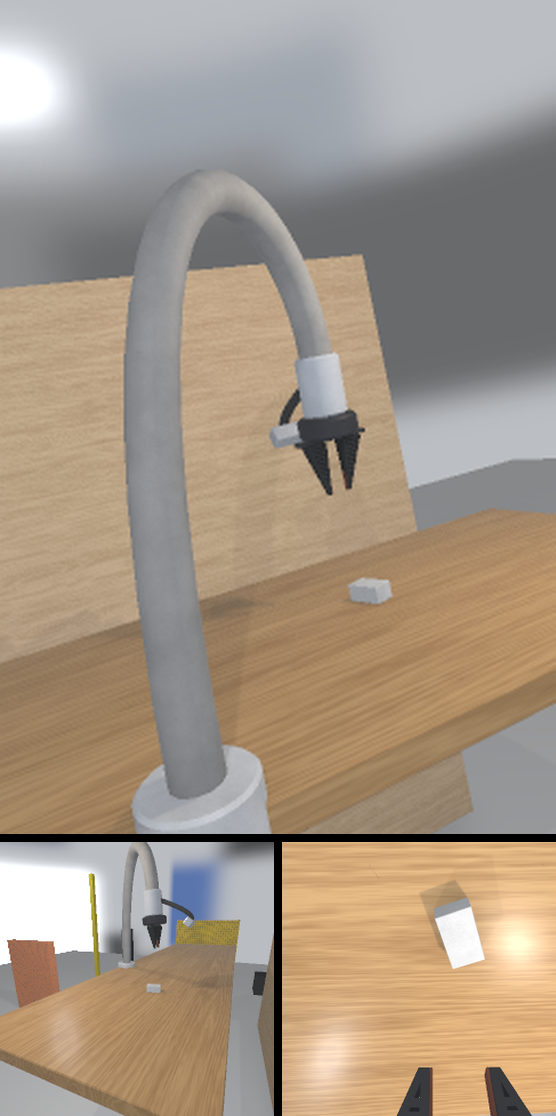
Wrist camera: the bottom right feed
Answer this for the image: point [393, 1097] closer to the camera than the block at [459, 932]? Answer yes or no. no
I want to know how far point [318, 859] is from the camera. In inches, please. about 8 inches
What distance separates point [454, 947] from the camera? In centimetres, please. about 21 centimetres
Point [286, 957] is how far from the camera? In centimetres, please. about 24 centimetres
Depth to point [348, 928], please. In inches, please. about 9 inches
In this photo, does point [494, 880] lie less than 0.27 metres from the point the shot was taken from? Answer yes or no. yes
